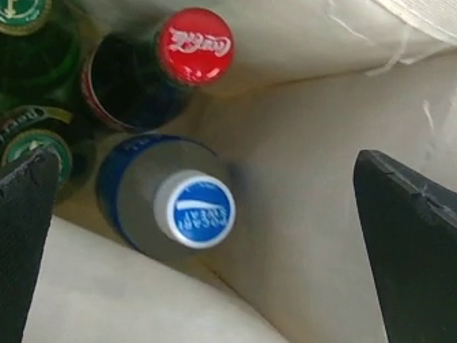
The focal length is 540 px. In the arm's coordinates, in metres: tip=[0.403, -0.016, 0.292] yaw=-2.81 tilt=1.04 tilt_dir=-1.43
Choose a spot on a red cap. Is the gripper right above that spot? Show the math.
Red cap: pixel (196, 40)
Spot straight below the gripper: (143, 162)
Offset right in the picture ≈ 0.003 m
Offset up in the picture ≈ 0.040 m
Picture right, in the arm's axes = (cos(yaw), sin(yaw)) = (cos(-2.81), sin(-2.81)) = (-0.946, -0.326)
Picture up, in the arm's axes = (-sin(yaw), cos(yaw)) = (0.326, -0.946)
Move = offset right × picture right + offset up × picture up = 0.003 × (-0.946, -0.326) + 0.040 × (0.326, -0.946) = (0.010, -0.039) m
New position = tip + move = (0.403, -0.016) + (0.010, -0.039) = (0.413, -0.055) m
Distance to move = √(0.010² + (-0.039)²) = 0.040 m
Lined up (within 0.02 m)? 0.040 ≥ 0.02, so no
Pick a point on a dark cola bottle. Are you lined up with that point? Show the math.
Dark cola bottle: pixel (138, 78)
Spot straight below the gripper: (143, 162)
Offset right in the picture ≈ -0.005 m
Offset up in the picture ≈ 0.037 m
Picture right, in the arm's axes = (cos(yaw), sin(yaw)) = (cos(-2.81), sin(-2.81)) = (-0.946, -0.326)
Picture up, in the arm's axes = (-sin(yaw), cos(yaw)) = (0.326, -0.946)
Move = offset right × picture right + offset up × picture up = -0.005 × (-0.946, -0.326) + 0.037 × (0.326, -0.946) = (0.017, -0.033) m
New position = tip + move = (0.403, -0.016) + (0.017, -0.033) = (0.420, -0.049) m
Distance to move = √(0.017² + (-0.033)²) = 0.037 m
Lined up (within 0.02 m)? 0.037 ≥ 0.02, so no
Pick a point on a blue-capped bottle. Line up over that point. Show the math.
Blue-capped bottle: pixel (165, 199)
Spot straight below the gripper: (143, 162)
Offset right in the picture ≈ 0.003 m
Offset up in the picture ≈ -0.016 m
Picture right, in the arm's axes = (cos(yaw), sin(yaw)) = (cos(-2.81), sin(-2.81)) = (-0.946, -0.326)
Picture up, in the arm's axes = (-sin(yaw), cos(yaw)) = (0.326, -0.946)
Move = offset right × picture right + offset up × picture up = 0.003 × (-0.946, -0.326) + (-0.016) × (0.326, -0.946) = (-0.008, 0.014) m
New position = tip + move = (0.403, -0.016) + (-0.008, 0.014) = (0.395, -0.002) m
Distance to move = √((-0.008)² + 0.014²) = 0.016 m
Lined up already (within 0.02 m)? 0.016 < 0.02, so yes
